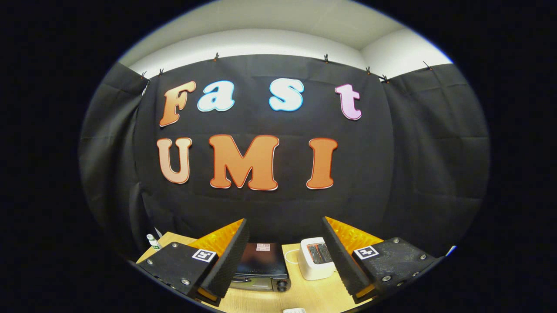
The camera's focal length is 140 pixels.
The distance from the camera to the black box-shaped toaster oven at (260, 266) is 31.0 centimetres.
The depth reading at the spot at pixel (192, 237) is 67.9 centimetres.
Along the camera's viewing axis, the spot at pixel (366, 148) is 75.3 centimetres out.
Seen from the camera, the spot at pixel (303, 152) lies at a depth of 71.0 centimetres.
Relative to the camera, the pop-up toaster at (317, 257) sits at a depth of 38.9 centimetres.
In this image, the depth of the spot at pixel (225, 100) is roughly 65.0 centimetres.
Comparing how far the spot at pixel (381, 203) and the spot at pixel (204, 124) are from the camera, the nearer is the spot at pixel (204, 124).
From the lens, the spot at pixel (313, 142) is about 71.3 centimetres away.
